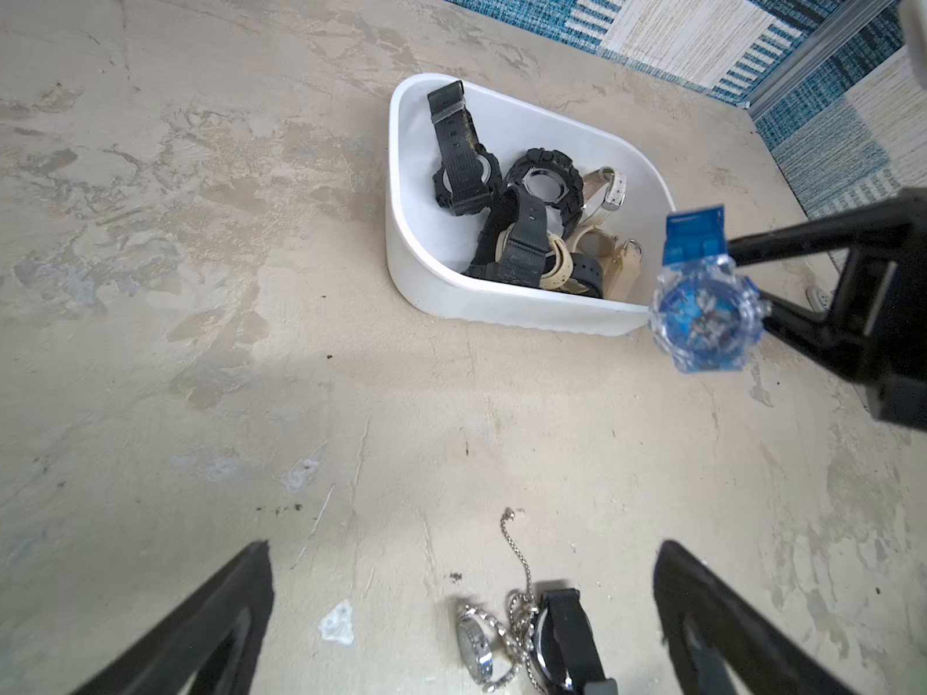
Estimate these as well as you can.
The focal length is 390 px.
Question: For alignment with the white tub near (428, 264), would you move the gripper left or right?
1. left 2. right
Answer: 1

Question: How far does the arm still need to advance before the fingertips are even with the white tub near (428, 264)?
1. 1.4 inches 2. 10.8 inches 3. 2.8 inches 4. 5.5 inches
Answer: 4

